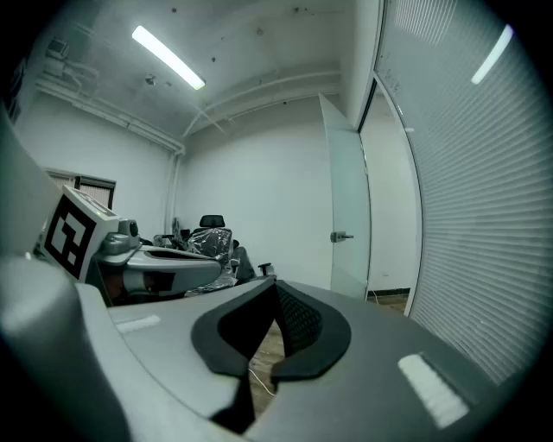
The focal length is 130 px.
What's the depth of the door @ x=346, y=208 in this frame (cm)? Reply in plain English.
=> Measured from the camera, the door @ x=346, y=208 is 90.8 centimeters away.
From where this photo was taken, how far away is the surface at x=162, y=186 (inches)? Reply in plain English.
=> Along the camera's viewing axis, the surface at x=162, y=186 is 80.7 inches out.
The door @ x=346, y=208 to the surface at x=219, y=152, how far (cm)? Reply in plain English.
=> The distance separating the door @ x=346, y=208 and the surface at x=219, y=152 is roughly 234.6 centimeters.
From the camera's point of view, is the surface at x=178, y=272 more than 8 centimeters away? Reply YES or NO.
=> YES.
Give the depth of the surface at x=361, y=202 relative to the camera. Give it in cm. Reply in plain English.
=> The camera is separated from the surface at x=361, y=202 by 112.5 centimeters.
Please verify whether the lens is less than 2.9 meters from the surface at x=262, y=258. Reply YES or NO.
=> YES.
